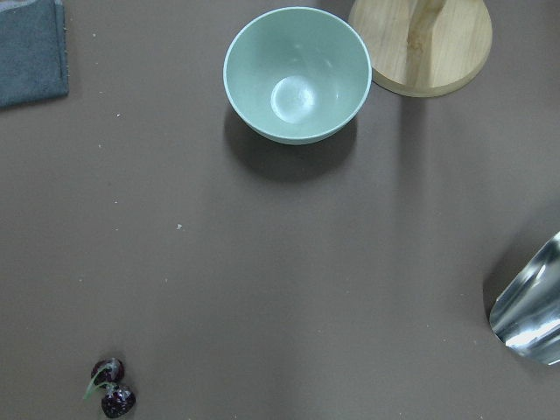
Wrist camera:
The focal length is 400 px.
Estimate the camera's range to the spot at (479,395).
[1] 35 in
[2] 22 in
[3] 9 in
[4] 14 in
Answer: 4
Estimate how far from the lens the spot at (175,185) is.
[1] 16 in
[2] 31 in
[3] 119 in
[4] 61 in
Answer: 1
From this vantage point, how far off is the spot at (528,153)?
[1] 10 in
[2] 16 in
Answer: 2
Work out whether the spot at (403,315) or the spot at (19,43) is the more distant one.
[1] the spot at (19,43)
[2] the spot at (403,315)
Answer: 1
Estimate how far from the lens the spot at (35,346) is.
[1] 9 in
[2] 5 in
[3] 15 in
Answer: 3
Find the distance between the spot at (445,120) and the camera.
[1] 2 in
[2] 4 in
[3] 8 in
[4] 16 in
Answer: 4
